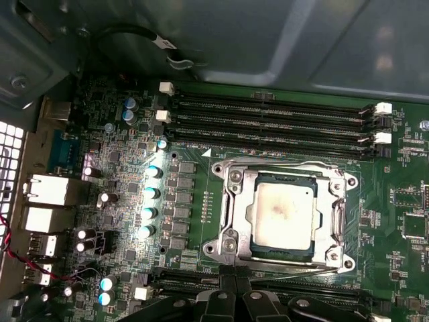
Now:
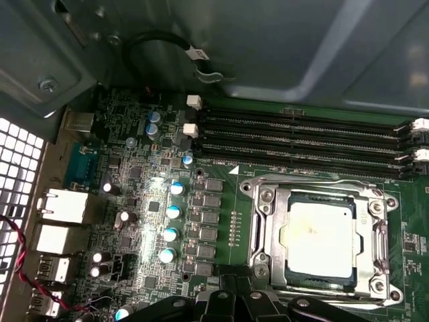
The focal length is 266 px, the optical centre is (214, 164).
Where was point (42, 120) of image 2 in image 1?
[20, 111]
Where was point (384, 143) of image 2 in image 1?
[348, 125]
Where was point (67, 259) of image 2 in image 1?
[54, 237]
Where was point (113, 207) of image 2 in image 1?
[95, 189]
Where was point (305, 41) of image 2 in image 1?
[266, 31]
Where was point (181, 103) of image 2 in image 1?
[156, 89]
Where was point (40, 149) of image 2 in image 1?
[21, 138]
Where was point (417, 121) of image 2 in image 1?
[379, 105]
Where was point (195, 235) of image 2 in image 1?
[170, 213]
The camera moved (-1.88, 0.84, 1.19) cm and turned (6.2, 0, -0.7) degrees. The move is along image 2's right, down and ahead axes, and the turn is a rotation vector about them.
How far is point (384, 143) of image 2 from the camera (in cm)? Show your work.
Match in image 1: (348, 125)
Lens distortion: small
Corrected for the turn = (348, 125) rotated by (-6.2, 0, 0.7) degrees = (347, 156)
Parallax in x = 347 - 384 = -37 px
Pixels from centre = 347 - 214 = 133 px
Depth = (focal length * move right - pixels from centre * move ahead) / parallax = (266 * (-1.88) - 133 * 1.19) / (-37) = (-500.08 - 158.27) / (-37) = -658.35 / (-37) = 17.8 cm
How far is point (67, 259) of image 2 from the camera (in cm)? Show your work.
Match in image 1: (54, 237)
Lens distortion: small
Corrected for the turn = (54, 237) rotated by (-6.2, 0, 0.7) degrees = (47, 267)
Parallax in x = 47 - 67 = -20 px
Pixels from centre = 47 - 214 = -167 px
Depth = (focal length * move right - pixels from centre * move ahead) / parallax = (266 * (-1.88) - (-167) * 1.19) / (-20) = (-500.08 - (-198.73)) / (-20) = -301.35 / (-20) = 15.1 cm
